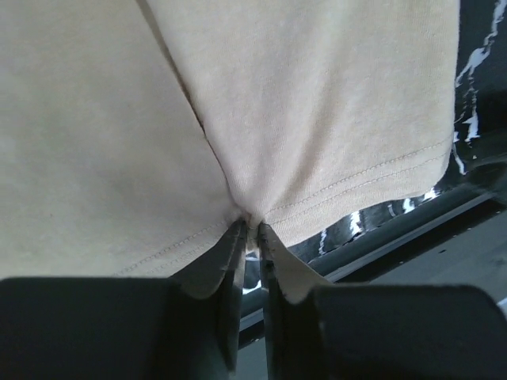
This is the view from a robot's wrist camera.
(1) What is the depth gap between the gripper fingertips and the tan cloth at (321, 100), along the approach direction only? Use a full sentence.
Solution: The along-axis distance from the fingertips to the tan cloth works out to 1.3 in.
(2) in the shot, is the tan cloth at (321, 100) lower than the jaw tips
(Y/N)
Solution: N.
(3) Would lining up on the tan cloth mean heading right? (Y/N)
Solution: Y
